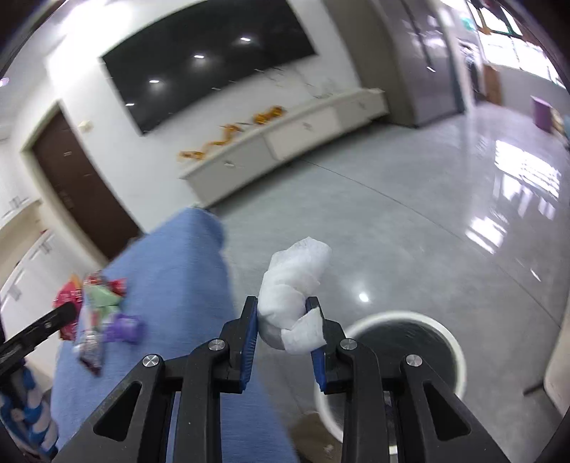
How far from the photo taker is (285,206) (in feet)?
4.212

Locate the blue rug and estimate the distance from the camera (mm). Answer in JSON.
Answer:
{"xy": [170, 285], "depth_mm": 299}

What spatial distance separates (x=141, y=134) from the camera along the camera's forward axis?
1.189m

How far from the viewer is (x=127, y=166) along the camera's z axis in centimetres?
131.3

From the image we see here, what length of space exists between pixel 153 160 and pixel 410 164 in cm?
181.5

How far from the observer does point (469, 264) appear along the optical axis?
1.851 ft

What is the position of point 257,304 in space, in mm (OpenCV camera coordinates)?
(-13, 30, 113)

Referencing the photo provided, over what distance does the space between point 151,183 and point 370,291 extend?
1.687 meters

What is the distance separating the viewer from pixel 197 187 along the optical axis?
1377mm

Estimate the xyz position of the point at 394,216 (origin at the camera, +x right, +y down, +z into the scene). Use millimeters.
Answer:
(503, -140, 879)

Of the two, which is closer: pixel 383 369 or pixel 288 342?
pixel 383 369

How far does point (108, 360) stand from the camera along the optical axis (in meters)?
0.233

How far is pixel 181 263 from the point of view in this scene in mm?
329

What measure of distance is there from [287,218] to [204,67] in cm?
128.3

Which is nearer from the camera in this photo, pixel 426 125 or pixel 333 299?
pixel 333 299

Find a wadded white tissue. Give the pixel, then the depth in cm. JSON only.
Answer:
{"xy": [294, 290], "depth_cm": 11.5}

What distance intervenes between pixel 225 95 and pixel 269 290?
69.07 inches

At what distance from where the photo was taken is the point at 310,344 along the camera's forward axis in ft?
0.278

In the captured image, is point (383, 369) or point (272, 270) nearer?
point (383, 369)

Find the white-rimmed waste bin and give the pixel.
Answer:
(459, 356)
